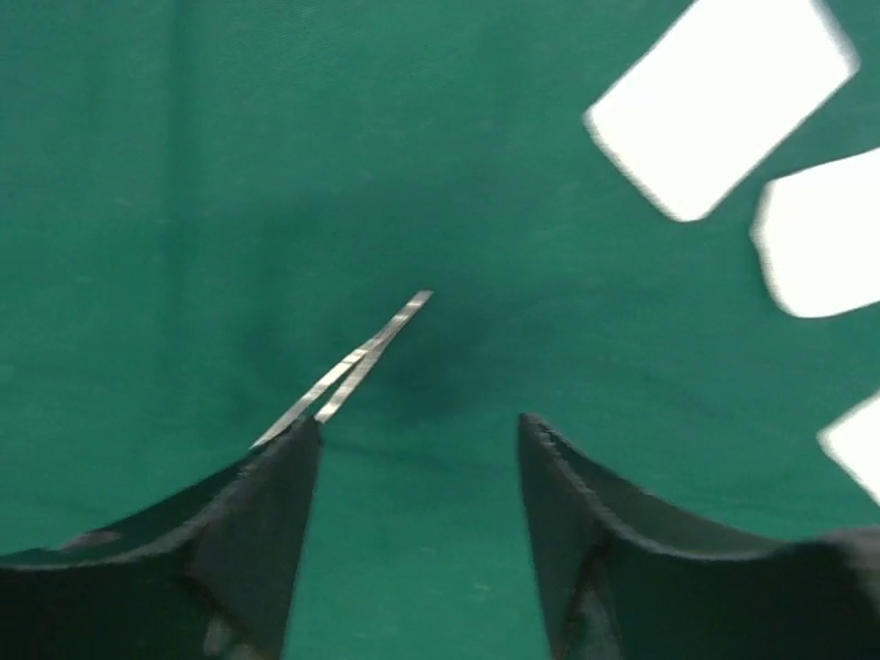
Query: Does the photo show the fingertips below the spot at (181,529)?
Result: No.
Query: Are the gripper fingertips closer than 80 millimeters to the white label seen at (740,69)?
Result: No
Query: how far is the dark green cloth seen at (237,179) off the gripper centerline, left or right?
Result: 6.4 centimeters left or so.
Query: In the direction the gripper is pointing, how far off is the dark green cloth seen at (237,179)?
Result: Around 8.1 centimeters to go.
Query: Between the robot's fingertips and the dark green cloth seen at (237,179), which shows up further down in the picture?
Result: The robot's fingertips are further down in the picture.
